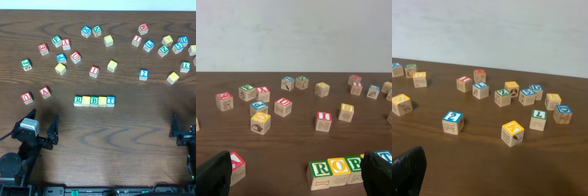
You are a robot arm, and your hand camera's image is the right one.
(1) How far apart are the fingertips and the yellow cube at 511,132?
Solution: ~21.8 cm.
